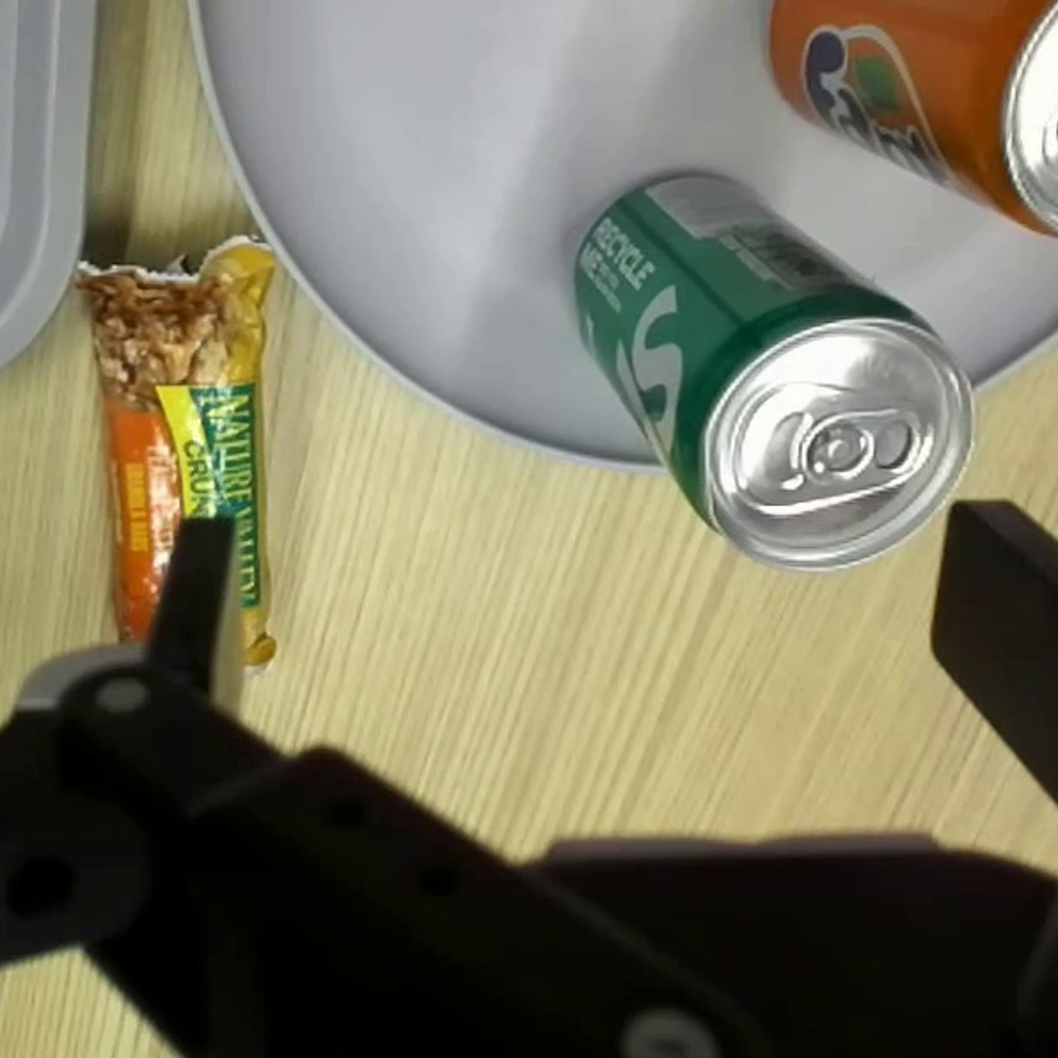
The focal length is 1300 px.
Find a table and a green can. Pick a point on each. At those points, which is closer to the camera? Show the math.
Table: pixel (444, 639), depth ~ 38.8 cm
Green can: pixel (760, 355), depth ~ 23.9 cm
Comparison: 23.9 < 38.8
Closer to the camera: green can
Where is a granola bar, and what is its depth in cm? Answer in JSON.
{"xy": [180, 412], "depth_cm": 32.2}
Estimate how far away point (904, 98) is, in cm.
25.5
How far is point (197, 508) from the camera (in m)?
0.334
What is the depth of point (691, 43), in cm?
31.9
